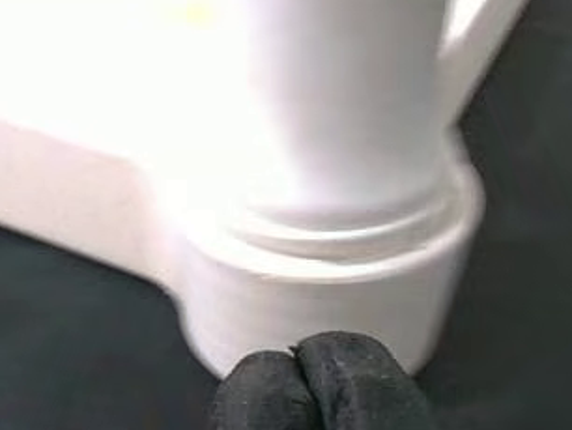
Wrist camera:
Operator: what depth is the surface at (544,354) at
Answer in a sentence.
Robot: Measured from the camera, the surface at (544,354) is 0.203 m away.
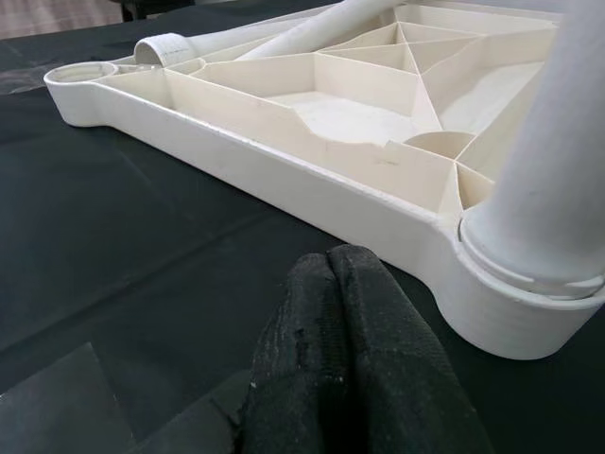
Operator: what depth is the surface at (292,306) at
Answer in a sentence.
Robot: Measured from the camera, the surface at (292,306) is 0.068 m away.
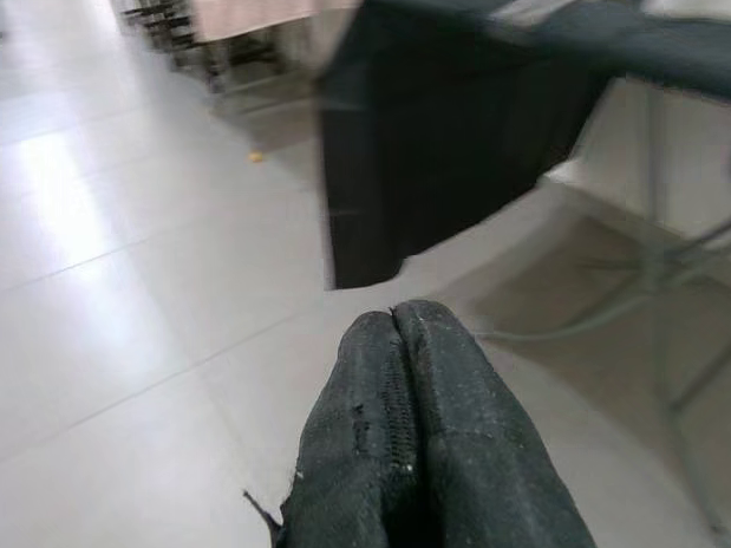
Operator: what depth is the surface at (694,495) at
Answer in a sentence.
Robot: Measured from the camera, the surface at (694,495) is 0.847 m away.
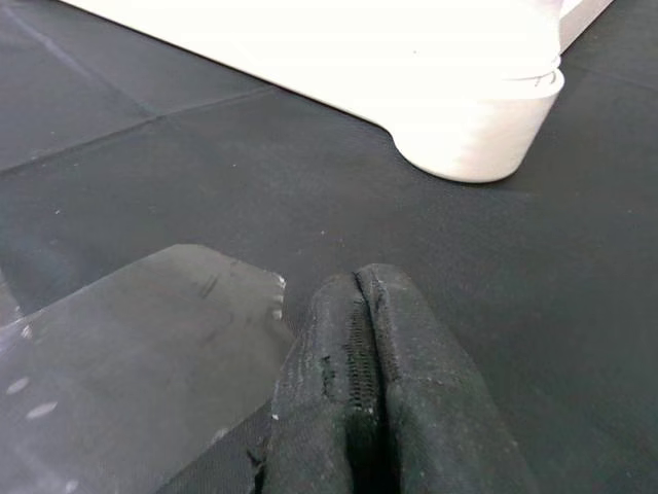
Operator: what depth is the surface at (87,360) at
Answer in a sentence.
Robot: Measured from the camera, the surface at (87,360) is 0.097 m away.
